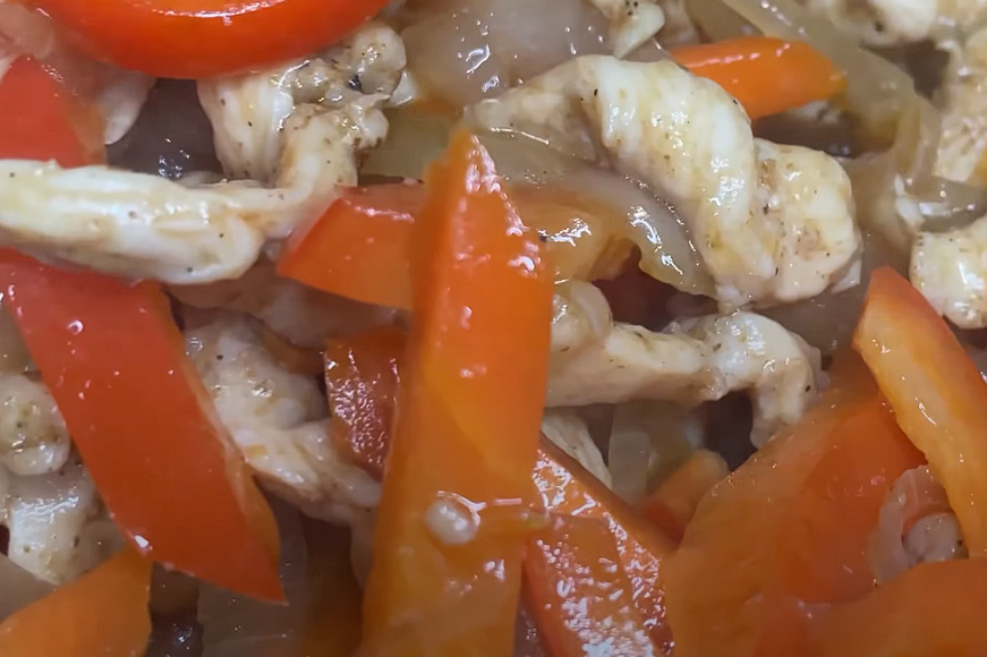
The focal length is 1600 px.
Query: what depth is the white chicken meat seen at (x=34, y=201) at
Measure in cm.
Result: About 15.0 cm from the camera.
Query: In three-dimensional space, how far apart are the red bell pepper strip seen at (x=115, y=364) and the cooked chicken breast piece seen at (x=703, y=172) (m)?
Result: Close to 0.061 m.
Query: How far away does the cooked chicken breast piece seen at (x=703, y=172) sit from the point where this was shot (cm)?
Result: About 17.1 cm.
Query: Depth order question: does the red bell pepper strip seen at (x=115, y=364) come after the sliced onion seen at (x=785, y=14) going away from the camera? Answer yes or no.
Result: No
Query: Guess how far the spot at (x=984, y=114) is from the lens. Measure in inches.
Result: 8.1 in, roughly.
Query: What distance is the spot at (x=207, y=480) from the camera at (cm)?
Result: 15.2 cm.
